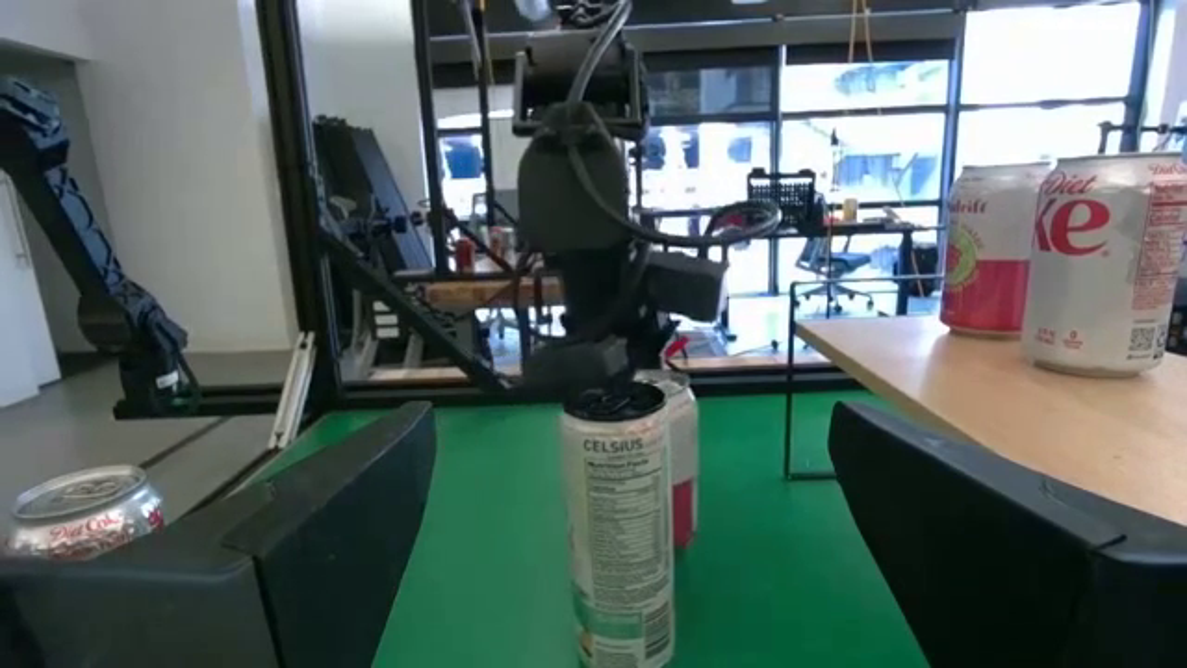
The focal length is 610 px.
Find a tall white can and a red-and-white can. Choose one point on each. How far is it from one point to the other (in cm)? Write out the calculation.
Tall white can: pixel (616, 457), depth ≈ 27.1 cm
Red-and-white can: pixel (1110, 214), depth ≈ 32.2 cm
Difference across the image ≈ 29.4 cm
Depth difference = 32.2 − 27.1 = 5.1 cm
Straight-line distance = √(difference across the image² + depth difference²) = √(29.4² + 5.1²) = 29.8 cm
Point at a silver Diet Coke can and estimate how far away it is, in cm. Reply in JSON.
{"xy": [88, 511], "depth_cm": 30.6}
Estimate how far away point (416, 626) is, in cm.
40.7
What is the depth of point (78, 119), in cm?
353.4
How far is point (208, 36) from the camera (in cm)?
343.2
